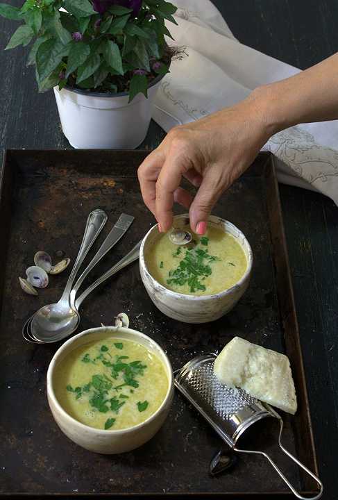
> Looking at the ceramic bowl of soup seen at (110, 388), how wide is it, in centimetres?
It measures about 12.6cm.
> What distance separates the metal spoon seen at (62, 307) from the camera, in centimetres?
Close to 109.4cm.
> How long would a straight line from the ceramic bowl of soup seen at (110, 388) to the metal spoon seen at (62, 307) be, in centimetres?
It comes to 14.9cm.
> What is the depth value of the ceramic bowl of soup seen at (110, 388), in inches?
Roughly 38.5in from the viewpoint.
